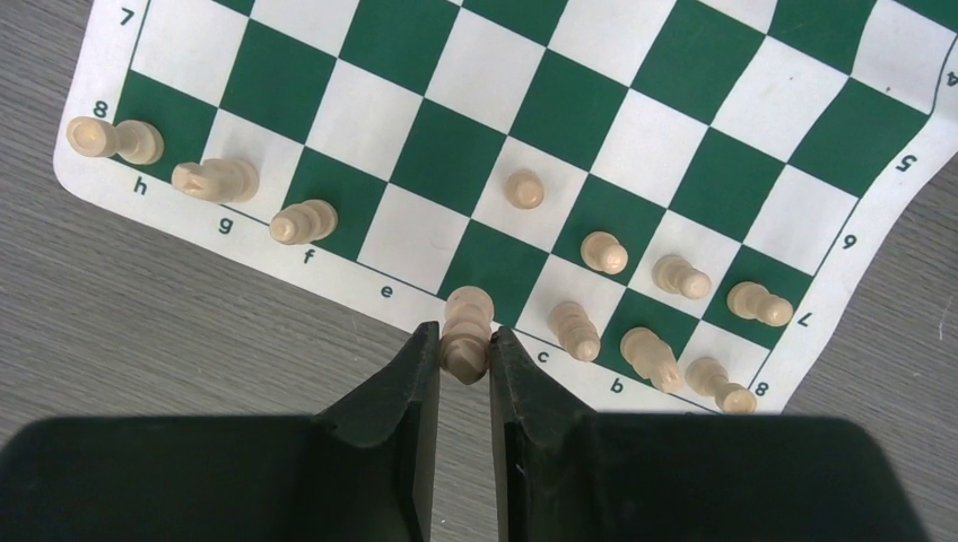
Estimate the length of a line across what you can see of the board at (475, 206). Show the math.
Physical span ≈ 34.0 cm
Opposite edges: (99, 206), (904, 206)
Span in pixels = 904 − 99 = 805 px
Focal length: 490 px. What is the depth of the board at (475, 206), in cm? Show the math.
Depth = focal length × physical span ÷ span in pixels = 490 × 34.0 ÷ 805 = 20.7 cm
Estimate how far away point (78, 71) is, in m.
0.192
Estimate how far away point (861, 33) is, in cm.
19.1
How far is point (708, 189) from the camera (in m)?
0.204
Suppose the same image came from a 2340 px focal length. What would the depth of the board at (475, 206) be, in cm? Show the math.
Depth = focal length × physical span ÷ span in pixels = 2340 × 34.0 ÷ 805 = 98.8 cm
